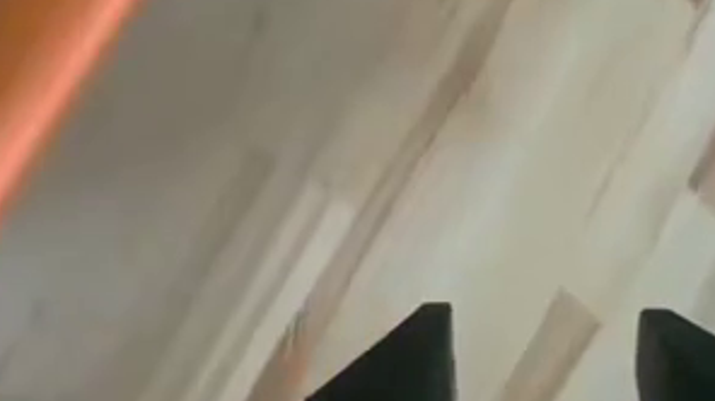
| closer: pixel x=491, y=22 or pixel x=107, y=237 | pixel x=107, y=237 |
| farther from viewpoint pixel x=428, y=320 vs pixel x=257, y=276 | pixel x=257, y=276 |
| pixel x=172, y=61 depth value (inches) | 8 |
| range to pixel x=443, y=187 (inches) | 10 |
| pixel x=107, y=237 to pixel x=428, y=320 straight line (inches) | 5 |
| estimated 3D distance, pixel x=353, y=339 to pixel x=172, y=61 (inches) | 4 |
| range pixel x=443, y=187 to pixel x=491, y=22 (inches) | 2 |
